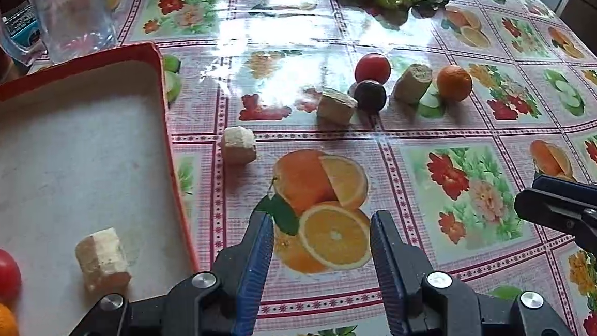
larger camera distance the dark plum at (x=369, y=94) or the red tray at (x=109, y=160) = The dark plum
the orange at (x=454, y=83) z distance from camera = 27.6 centimetres
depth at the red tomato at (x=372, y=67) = 26.6 centimetres
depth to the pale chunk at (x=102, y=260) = 12.8 centimetres
